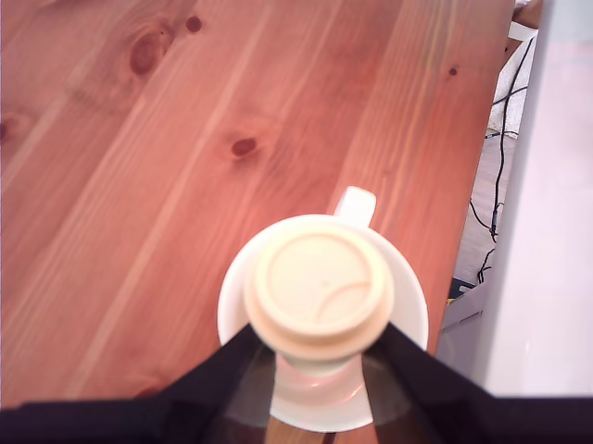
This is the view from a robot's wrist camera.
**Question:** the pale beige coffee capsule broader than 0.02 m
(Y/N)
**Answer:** Y

